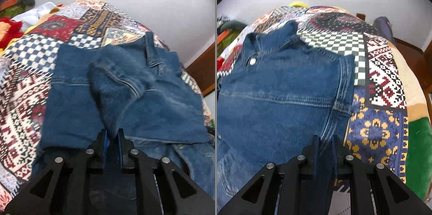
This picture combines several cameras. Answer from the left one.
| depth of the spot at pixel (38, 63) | 172 millimeters |
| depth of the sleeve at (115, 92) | 145 millimeters |
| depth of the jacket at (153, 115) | 147 millimeters |
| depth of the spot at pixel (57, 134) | 120 millimeters |
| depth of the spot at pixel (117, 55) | 182 millimeters |
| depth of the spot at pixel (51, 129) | 122 millimeters |
